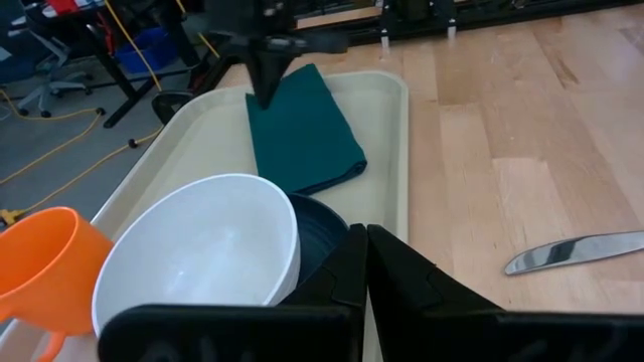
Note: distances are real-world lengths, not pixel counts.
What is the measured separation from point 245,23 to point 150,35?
11.938 feet

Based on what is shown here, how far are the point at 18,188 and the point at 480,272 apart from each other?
3.121 m

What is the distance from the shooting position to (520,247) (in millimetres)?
259

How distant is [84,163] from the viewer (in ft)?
7.709

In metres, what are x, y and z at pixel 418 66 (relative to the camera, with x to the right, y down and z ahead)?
(0.140, -0.177, 0.485)

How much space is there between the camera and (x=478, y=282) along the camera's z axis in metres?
0.249

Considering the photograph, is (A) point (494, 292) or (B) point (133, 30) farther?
(B) point (133, 30)

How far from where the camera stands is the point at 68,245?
9.46 inches

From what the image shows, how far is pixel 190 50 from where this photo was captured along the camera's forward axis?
2661mm

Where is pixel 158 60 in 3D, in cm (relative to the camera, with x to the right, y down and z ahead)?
(-162.1, -121.1, 315.3)

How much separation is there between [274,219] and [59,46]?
418.0cm

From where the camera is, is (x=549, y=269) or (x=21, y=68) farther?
(x=21, y=68)

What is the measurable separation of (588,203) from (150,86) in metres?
3.404

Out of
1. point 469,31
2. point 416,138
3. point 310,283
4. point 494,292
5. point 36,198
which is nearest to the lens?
point 310,283

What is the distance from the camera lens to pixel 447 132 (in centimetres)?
37.3

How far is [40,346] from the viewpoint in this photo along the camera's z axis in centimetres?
29.2

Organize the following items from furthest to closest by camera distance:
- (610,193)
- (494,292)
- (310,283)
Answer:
(610,193)
(494,292)
(310,283)

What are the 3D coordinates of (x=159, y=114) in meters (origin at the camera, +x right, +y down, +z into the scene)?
(-0.287, -0.123, 0.562)

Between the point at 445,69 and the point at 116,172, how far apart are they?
2.306 metres

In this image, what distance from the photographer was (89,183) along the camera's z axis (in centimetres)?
215.2

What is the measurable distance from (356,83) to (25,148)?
3.485 metres

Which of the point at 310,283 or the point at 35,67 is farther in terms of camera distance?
the point at 35,67

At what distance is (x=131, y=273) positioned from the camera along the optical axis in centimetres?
23.3
